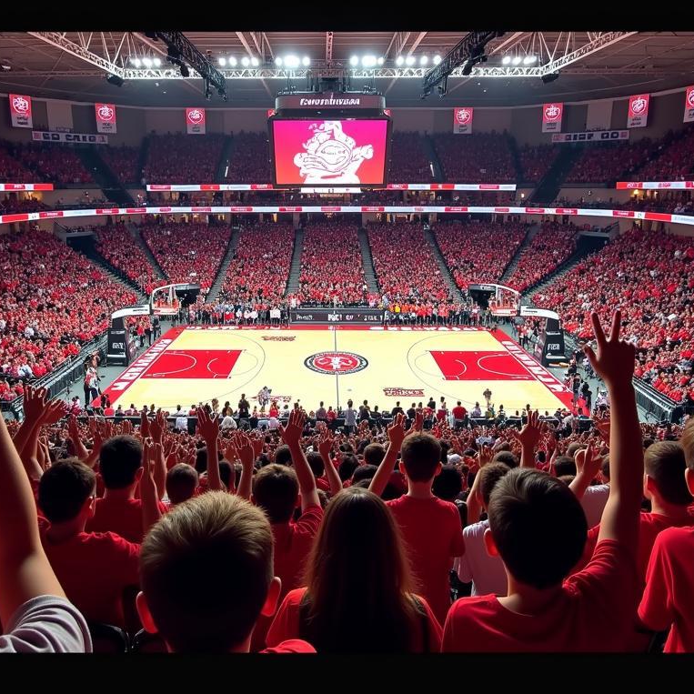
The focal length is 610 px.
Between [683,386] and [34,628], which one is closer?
[34,628]

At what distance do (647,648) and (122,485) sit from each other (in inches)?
130

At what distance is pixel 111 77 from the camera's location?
23.9 m

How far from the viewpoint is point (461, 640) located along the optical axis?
1.86 m

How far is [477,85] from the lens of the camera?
3763 centimetres

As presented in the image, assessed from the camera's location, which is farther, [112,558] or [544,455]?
[544,455]

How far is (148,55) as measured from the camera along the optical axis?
27908mm

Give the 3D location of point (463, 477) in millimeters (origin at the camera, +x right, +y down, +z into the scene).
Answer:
(1468, 1643, 7716)

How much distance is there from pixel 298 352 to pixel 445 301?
1017cm

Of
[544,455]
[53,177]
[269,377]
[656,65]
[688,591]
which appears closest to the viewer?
[688,591]

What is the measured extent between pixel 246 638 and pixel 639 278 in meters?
30.9

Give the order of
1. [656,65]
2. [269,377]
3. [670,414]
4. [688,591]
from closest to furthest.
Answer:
[688,591] < [670,414] < [269,377] < [656,65]

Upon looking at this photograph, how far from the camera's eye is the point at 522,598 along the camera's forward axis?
192 centimetres

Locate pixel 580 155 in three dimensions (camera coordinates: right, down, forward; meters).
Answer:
(15.51, -12.76, 40.62)

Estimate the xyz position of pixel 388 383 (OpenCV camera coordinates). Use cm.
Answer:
(152, 133, 2223)

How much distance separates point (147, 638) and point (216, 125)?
46601 mm

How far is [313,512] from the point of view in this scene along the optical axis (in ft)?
11.5

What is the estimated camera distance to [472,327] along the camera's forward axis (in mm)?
30705

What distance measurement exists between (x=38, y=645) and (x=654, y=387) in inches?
783

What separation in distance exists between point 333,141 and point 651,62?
591 inches

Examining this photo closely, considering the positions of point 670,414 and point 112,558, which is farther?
point 670,414

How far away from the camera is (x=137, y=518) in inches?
162

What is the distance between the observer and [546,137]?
43433mm
